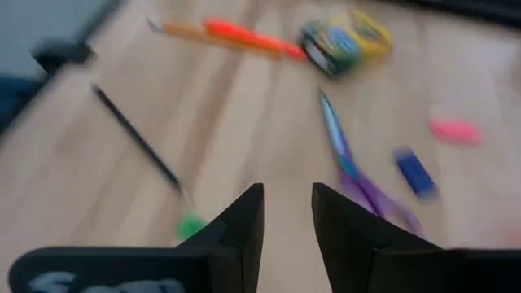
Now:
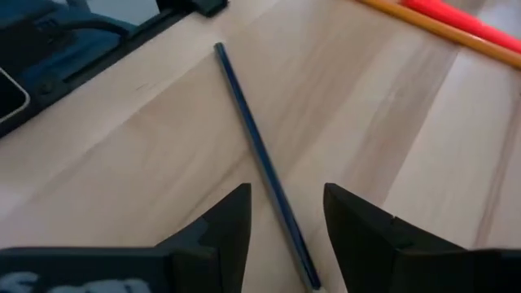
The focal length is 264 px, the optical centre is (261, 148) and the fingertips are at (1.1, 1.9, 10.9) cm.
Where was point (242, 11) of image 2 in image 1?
[105, 56]
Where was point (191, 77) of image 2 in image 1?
[82, 112]
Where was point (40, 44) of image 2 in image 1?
out of view
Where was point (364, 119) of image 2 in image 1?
[196, 107]
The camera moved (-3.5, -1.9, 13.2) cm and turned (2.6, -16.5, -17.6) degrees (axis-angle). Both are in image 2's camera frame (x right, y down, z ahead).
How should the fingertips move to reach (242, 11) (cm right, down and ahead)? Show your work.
Same point in image 1: (105, 56)
Lens distortion: small
Corrected for the turn = (105, 56) rotated by (-2.6, 16.5, 17.6) degrees = (223, 50)
Disparity in y = 50 - 11 = 39 px
Pixels from centre = 50 - 148 = -98 px
Depth = (focal length * move down - pixels from centre * move ahead) / disparity = (264 * (-1.9) - (-98) * 13.2) / 39 = (-501.6 - (-1293.6)) / 39 = 792 / 39 = 20.3 cm
Right of the camera = (x - centre x) * depth / focal length = (242 - 261) * 20.3 / 264 = -1.5 cm
Down from the camera = (y - centre y) * depth / focal length = (11 - 148) * 20.3 / 264 = -10.5 cm
Offset = (right, down, depth) - fingertips = (-1.5, -10.5, 20.3) - (1.1, 1.9, 10.9) = (-2.6, -12.4, 9.4) cm
Between the fingers? no
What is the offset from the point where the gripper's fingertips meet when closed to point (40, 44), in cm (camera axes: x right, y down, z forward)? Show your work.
Same point in image 1: out of view, so can't triangulate
Estimated depth ~ 14.2 cm
Right of the camera ~ -12.0 cm
Down from the camera ~ -5.7 cm
Offset = (right, down, depth) - fingertips = (-12.0, -5.7, 14.2) - (1.1, 1.9, 10.9) = (-13.1, -7.6, 3.3) cm
Between the fingers? no
